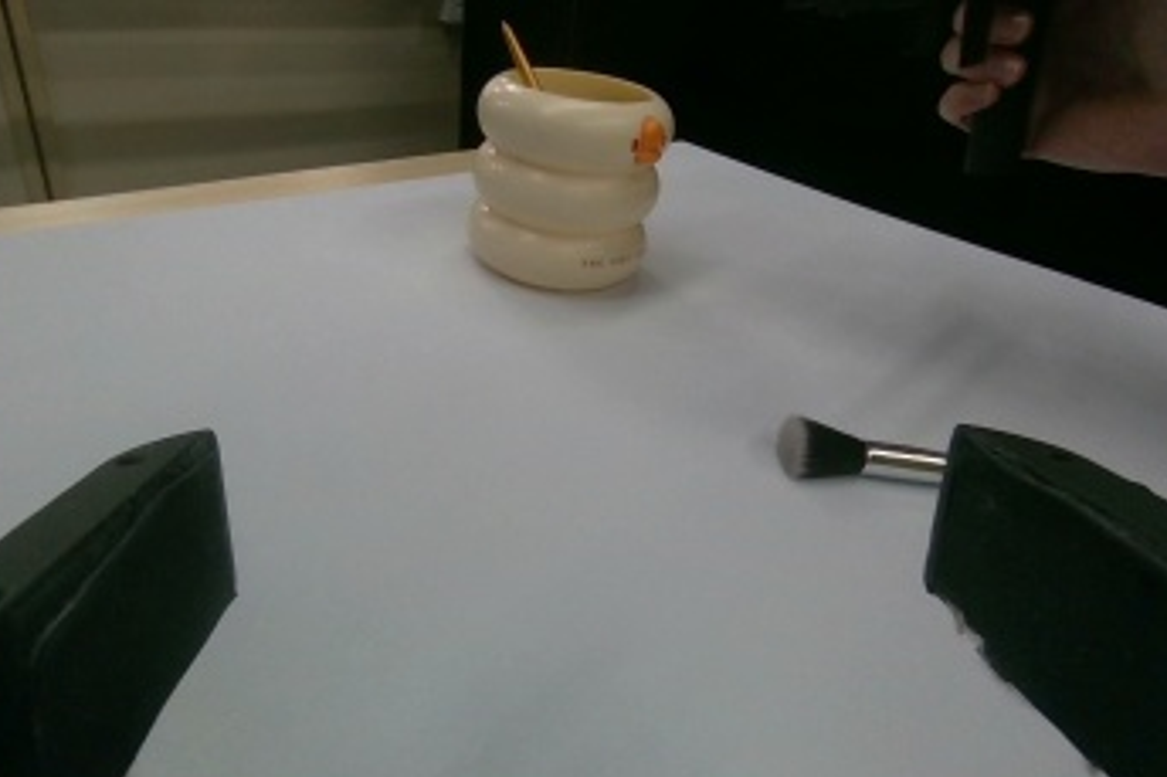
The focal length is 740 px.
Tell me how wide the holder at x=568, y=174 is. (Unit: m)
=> 0.092 m
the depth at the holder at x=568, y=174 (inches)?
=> 14.2 in
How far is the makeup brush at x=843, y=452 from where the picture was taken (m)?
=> 0.280 m
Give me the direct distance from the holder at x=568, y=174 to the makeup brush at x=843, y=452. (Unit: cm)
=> 18.3 cm
